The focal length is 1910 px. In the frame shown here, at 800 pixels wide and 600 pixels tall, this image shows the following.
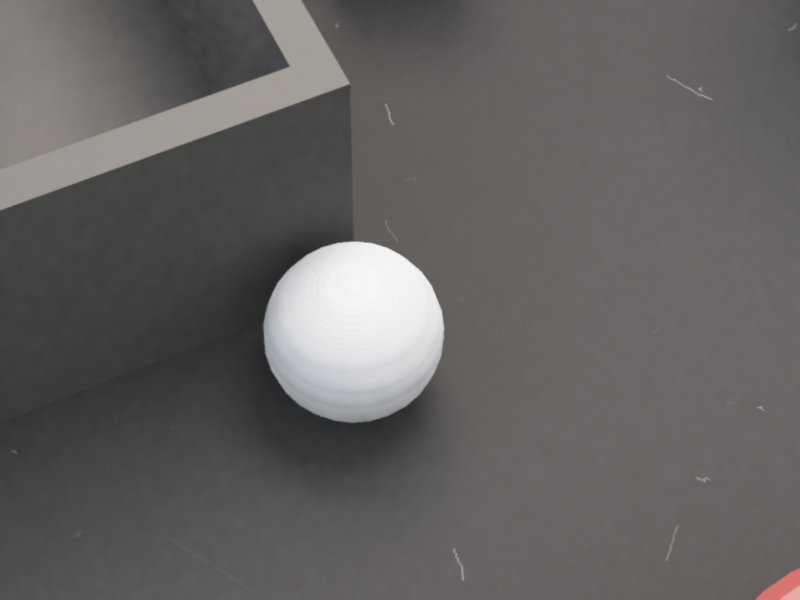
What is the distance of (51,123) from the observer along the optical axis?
1.556 ft

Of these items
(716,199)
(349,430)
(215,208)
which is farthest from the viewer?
(716,199)

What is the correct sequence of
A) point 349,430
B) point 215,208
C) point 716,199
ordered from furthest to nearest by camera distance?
1. point 716,199
2. point 349,430
3. point 215,208

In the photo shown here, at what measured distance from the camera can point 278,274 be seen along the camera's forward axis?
1.426 feet

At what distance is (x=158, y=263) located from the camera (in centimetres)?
41.0

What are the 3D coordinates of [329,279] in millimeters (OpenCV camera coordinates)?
(-15, -4, 407)

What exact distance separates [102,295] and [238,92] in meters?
0.056

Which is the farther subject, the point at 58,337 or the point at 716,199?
the point at 716,199

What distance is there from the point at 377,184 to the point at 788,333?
0.105m

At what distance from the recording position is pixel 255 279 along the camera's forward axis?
0.432 m

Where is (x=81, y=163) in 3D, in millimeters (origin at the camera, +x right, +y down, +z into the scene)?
(-63, -27, 378)

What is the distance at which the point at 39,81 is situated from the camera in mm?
482

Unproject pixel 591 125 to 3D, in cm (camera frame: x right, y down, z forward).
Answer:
(4.8, -4.4, 47.9)

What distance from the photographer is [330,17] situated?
0.498 m

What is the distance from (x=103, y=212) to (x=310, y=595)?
9.4cm

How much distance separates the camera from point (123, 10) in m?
0.494

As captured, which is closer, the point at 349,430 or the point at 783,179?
the point at 349,430

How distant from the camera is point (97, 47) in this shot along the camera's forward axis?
48.8 cm

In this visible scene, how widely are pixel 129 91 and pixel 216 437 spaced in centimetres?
10.1

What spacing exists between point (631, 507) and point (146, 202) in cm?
12.6

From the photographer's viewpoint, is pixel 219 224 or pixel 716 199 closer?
pixel 219 224

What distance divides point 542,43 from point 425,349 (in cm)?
11.7

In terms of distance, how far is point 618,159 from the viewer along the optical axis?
474mm
